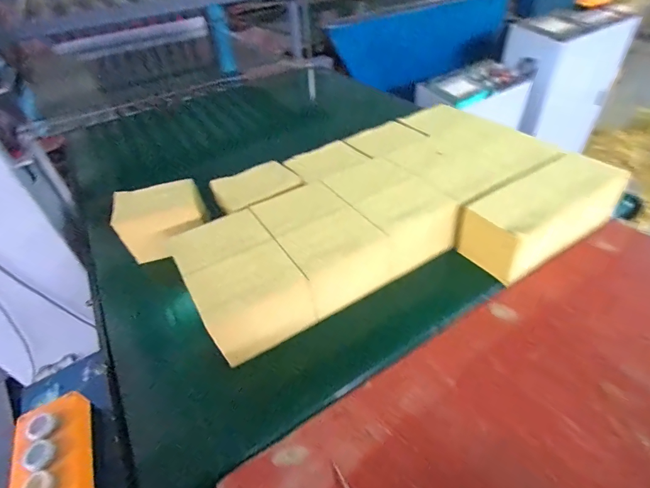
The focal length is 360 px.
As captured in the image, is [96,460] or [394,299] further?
[394,299]

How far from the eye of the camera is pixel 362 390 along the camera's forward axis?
54.3cm

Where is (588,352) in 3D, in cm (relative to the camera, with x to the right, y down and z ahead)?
(39.8, 16.4, 55.3)

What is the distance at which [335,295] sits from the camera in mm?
615

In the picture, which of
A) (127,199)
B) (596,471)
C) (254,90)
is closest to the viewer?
(596,471)

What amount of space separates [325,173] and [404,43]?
5.700 feet

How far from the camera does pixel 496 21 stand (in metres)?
2.230

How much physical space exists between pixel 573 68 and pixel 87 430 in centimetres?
253.1

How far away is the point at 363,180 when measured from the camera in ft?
2.443

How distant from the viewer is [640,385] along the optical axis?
511 millimetres

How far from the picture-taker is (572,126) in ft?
6.990

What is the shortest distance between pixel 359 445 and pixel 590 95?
242.9 cm

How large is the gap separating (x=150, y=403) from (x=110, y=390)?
7.2cm

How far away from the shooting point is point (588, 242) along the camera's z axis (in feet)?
2.312

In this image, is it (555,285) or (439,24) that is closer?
(555,285)

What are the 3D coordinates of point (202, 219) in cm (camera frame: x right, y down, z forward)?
(-25.9, -5.2, 76.9)

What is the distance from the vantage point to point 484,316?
0.612 meters

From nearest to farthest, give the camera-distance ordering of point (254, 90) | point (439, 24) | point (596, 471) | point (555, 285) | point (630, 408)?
point (596, 471)
point (630, 408)
point (555, 285)
point (254, 90)
point (439, 24)

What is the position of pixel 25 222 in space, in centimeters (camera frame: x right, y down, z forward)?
(-80.8, -5.8, 98.4)

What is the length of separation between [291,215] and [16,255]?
0.929 meters

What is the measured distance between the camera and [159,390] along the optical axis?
54.4 cm

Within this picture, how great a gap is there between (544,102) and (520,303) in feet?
5.909

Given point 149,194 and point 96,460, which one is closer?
point 96,460
